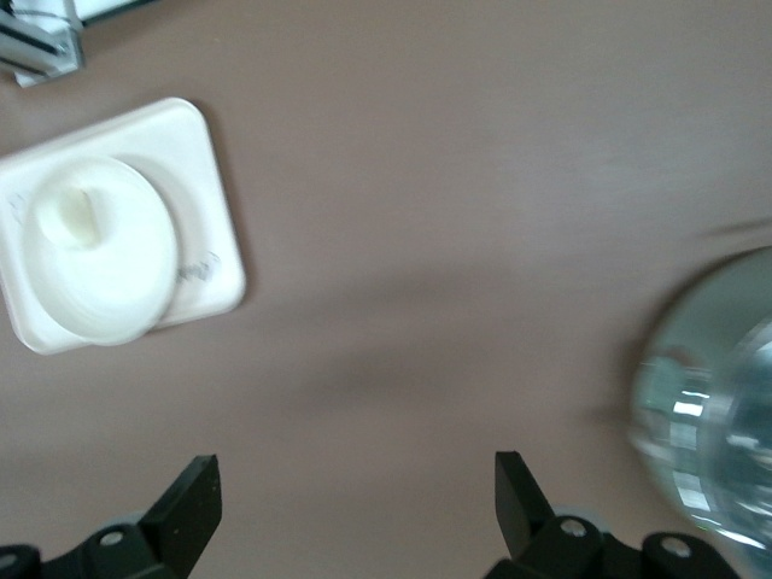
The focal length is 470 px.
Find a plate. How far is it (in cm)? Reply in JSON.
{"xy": [116, 282], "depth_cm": 51.5}
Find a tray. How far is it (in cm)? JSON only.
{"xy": [199, 158], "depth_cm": 47.5}
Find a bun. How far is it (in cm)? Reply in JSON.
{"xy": [74, 211], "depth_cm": 49.2}
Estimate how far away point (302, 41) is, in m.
0.440
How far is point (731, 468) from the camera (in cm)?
30.0
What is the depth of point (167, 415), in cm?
52.2
